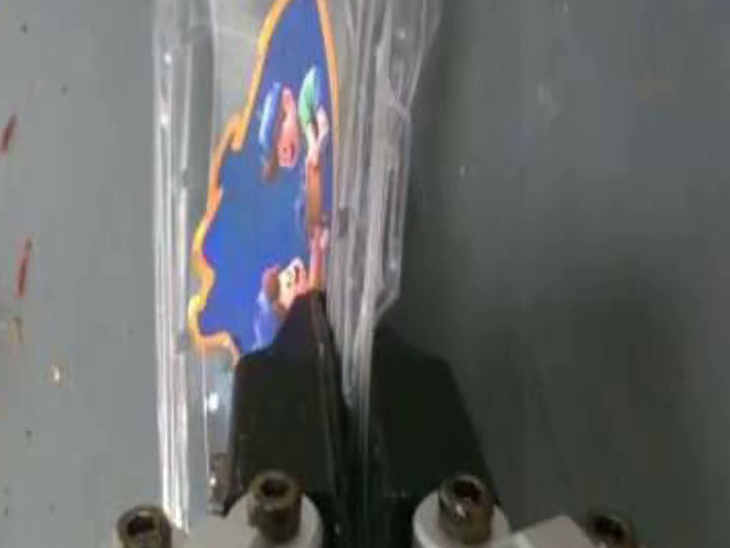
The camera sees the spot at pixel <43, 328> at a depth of 27 cm.
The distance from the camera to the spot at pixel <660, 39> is 14 cm.
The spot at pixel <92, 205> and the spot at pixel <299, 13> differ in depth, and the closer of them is the spot at pixel <299, 13>.
